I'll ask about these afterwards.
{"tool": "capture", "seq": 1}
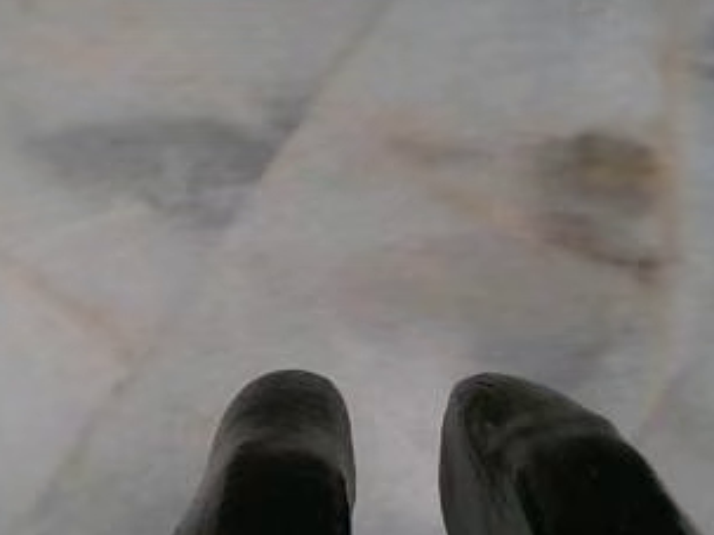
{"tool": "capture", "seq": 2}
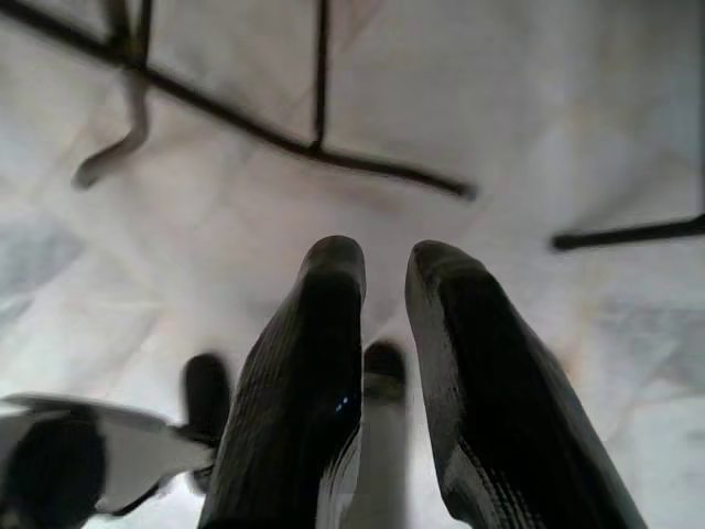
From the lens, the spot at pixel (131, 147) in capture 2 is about 58.3cm away.
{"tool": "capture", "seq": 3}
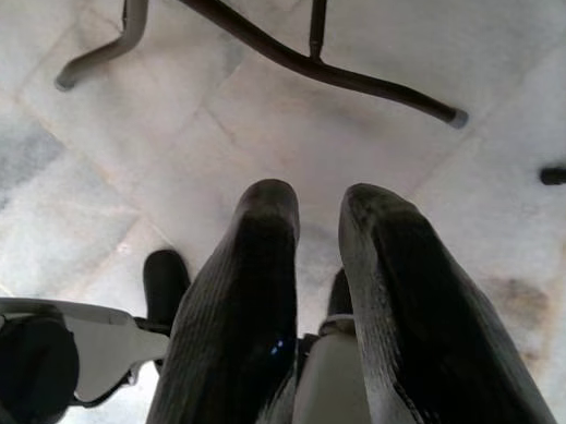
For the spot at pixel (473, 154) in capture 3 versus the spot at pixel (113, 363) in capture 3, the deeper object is the spot at pixel (473, 154) in capture 3.
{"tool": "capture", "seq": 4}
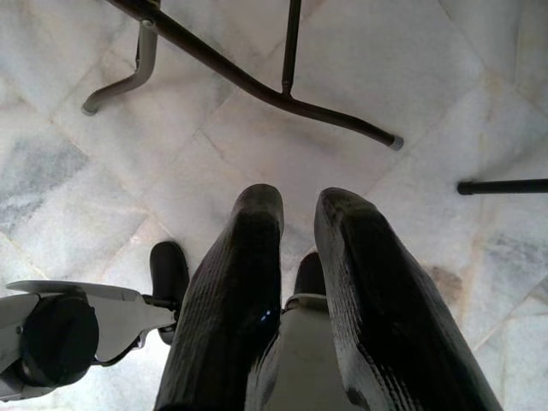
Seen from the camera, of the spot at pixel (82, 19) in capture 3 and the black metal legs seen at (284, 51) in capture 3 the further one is the spot at pixel (82, 19) in capture 3.
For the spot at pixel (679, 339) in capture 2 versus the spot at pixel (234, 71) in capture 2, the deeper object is the spot at pixel (234, 71) in capture 2.
